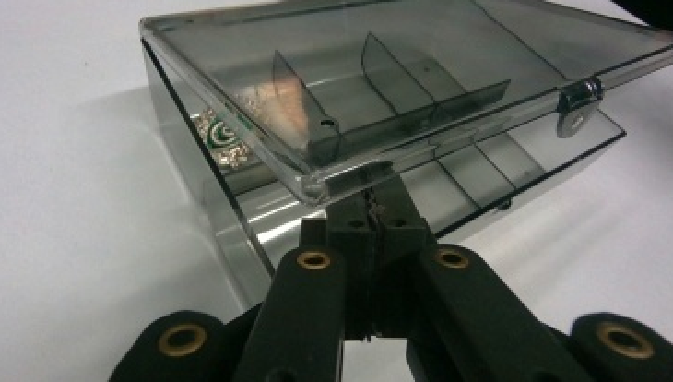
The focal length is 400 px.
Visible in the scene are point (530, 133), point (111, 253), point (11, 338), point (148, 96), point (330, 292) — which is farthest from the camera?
point (530, 133)

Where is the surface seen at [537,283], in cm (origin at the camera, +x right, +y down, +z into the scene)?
(9.2, 4.2, 18.7)

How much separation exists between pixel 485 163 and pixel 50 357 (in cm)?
20.6

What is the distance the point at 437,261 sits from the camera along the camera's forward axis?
73 millimetres

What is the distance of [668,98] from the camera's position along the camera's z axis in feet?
1.06

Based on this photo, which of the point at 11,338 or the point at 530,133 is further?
the point at 530,133

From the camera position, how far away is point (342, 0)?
0.20 meters

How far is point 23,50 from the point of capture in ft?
0.61

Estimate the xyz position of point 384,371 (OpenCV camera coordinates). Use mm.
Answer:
(17, 65, 145)

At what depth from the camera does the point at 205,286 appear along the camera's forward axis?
5.74 inches

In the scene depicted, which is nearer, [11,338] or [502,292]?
[502,292]

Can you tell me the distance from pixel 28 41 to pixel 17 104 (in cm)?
4.5

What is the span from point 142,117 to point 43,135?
0.133 ft

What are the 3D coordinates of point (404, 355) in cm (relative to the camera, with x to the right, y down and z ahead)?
(2.5, 6.1, 15.0)

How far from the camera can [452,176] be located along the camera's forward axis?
206mm

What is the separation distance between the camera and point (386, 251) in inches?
3.13

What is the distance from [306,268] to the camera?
70mm

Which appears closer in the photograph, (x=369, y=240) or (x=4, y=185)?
(x=369, y=240)

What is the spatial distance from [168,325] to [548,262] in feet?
0.61

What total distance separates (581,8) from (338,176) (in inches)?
16.69

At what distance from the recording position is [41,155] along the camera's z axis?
0.16m

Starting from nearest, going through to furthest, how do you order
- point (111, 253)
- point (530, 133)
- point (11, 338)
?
point (11, 338) < point (111, 253) < point (530, 133)
